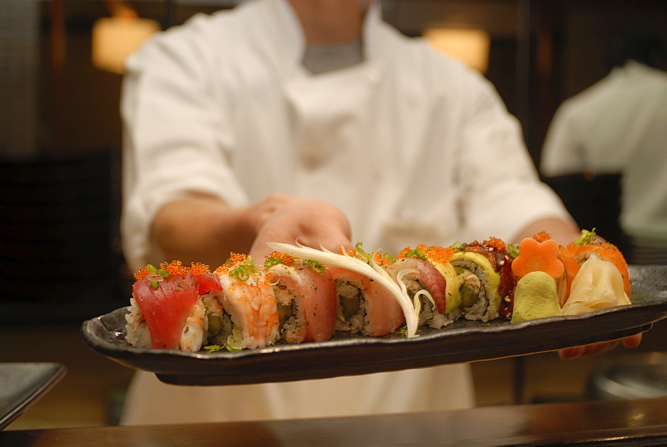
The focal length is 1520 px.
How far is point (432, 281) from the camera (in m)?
1.09
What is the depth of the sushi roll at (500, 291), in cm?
111.8
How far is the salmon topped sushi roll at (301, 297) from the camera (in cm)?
105.3
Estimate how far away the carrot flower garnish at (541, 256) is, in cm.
109.9
